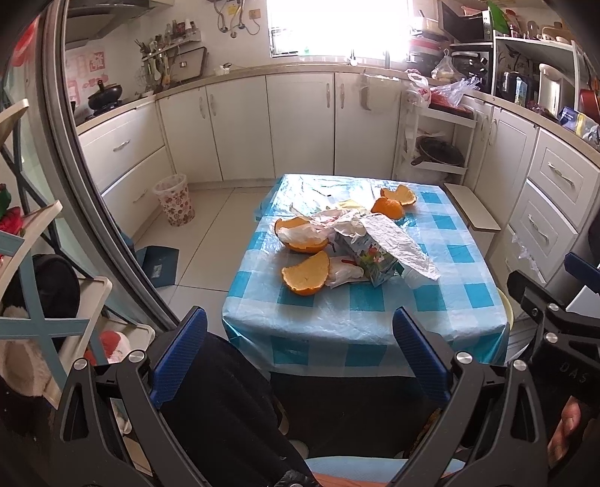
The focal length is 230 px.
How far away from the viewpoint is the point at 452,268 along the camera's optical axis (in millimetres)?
371

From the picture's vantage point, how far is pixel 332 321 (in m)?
0.314

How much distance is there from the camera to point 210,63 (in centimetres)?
129.9

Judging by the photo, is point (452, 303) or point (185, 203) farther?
point (185, 203)

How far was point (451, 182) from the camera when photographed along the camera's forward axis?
1.058 m

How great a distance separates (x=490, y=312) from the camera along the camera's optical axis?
11.01 inches

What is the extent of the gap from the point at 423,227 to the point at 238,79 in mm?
1191

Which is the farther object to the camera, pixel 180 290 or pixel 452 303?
pixel 180 290

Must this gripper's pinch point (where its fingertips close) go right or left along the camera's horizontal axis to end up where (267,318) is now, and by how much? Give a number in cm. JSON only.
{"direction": "left", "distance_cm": 4.5}

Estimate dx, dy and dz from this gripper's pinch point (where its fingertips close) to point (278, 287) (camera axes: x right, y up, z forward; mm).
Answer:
(-33, -36, 235)

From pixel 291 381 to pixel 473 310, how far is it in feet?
1.779

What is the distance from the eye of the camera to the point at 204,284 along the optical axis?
91.9cm

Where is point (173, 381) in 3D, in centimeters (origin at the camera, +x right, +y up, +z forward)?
(-4.9, -5.4, 6.8)

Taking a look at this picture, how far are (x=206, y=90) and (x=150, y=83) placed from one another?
0.790 m

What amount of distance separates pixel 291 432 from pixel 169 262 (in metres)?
0.912

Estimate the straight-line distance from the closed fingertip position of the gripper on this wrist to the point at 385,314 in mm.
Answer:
238

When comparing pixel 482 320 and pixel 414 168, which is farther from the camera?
pixel 414 168

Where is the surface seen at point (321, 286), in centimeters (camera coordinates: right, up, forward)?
(3.5, -6.4, 34.0)

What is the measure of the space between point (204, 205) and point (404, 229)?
125.6cm

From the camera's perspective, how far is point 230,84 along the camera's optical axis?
1.026m

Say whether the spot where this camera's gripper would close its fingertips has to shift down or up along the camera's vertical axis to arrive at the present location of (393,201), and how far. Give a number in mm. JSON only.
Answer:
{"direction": "up", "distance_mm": 131}

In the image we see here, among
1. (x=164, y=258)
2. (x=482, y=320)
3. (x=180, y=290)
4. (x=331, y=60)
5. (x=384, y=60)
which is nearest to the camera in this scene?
(x=482, y=320)

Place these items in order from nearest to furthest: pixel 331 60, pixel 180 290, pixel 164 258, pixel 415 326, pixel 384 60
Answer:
1. pixel 415 326
2. pixel 180 290
3. pixel 164 258
4. pixel 384 60
5. pixel 331 60

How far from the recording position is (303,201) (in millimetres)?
557

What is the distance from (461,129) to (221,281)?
1.463m

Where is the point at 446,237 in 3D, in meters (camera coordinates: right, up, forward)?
(0.330, 0.013, 0.440)

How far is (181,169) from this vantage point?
141.2 centimetres
